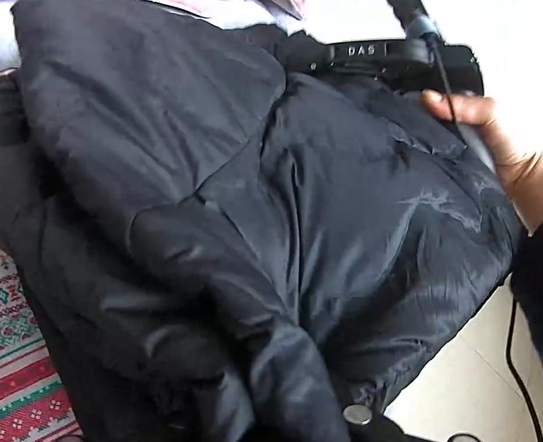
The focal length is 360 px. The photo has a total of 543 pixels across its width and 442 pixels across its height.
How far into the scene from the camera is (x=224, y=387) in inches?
3.22

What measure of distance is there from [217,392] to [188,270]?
0.032m

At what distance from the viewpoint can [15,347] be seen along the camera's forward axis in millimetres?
164

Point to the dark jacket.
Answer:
(256, 218)

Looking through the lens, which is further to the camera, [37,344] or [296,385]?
[37,344]

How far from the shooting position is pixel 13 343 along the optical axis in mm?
165

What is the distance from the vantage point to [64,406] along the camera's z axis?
15.3 centimetres

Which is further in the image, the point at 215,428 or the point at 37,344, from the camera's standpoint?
the point at 37,344

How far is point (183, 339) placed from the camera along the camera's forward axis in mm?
91

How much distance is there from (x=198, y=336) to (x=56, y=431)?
0.130 m

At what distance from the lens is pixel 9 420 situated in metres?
0.131

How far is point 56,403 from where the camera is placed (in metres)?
0.151

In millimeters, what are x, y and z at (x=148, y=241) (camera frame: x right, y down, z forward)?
(-34, 5, 96)

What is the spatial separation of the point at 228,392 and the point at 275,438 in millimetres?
17

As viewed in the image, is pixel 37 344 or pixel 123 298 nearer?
pixel 123 298

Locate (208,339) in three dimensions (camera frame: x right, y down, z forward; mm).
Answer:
(-17, 31, 90)

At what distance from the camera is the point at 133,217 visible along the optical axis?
0.100 metres
